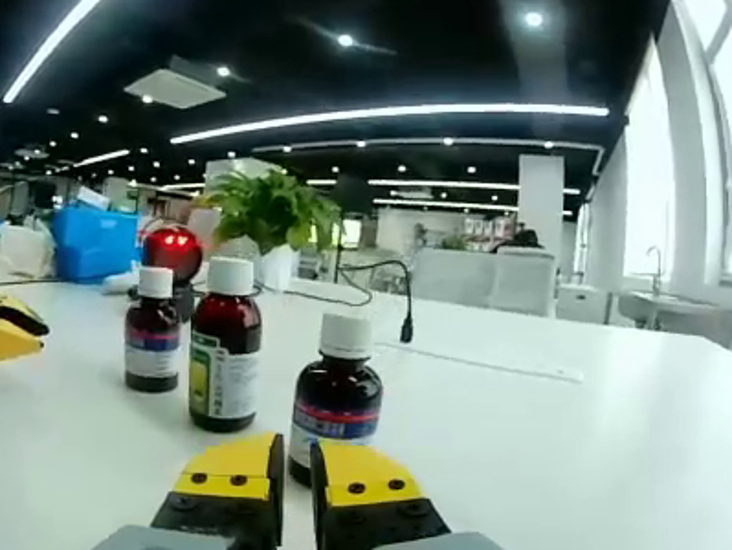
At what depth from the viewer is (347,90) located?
4.027 meters

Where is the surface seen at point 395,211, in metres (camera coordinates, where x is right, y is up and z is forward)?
(0.409, 0.854, 5.220)

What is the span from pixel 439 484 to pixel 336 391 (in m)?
0.096

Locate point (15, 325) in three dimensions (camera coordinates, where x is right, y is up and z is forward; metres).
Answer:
(-0.262, -0.044, 0.202)

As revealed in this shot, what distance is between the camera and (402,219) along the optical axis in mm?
5193

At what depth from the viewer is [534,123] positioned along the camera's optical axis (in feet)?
13.906

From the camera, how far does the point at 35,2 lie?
1787mm

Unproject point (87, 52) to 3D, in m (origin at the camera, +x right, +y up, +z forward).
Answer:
(-2.970, 2.449, 2.879)

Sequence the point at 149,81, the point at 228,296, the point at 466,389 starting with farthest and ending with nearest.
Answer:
the point at 149,81
the point at 466,389
the point at 228,296

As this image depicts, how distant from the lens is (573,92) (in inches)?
130.83

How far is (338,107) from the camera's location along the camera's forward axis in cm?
440.0

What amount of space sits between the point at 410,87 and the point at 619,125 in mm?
2643

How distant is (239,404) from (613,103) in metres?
4.592

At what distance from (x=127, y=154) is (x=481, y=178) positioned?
16.949 ft

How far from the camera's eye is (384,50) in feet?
10.481

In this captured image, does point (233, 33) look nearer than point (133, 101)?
Yes

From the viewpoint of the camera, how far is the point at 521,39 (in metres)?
2.695

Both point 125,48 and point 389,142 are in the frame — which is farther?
point 389,142

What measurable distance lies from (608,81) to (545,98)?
0.775 meters

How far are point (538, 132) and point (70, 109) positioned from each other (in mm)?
6659

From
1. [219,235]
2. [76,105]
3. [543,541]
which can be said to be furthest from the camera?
[76,105]

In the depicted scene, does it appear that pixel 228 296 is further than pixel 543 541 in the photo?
Yes

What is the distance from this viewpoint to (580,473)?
0.214m
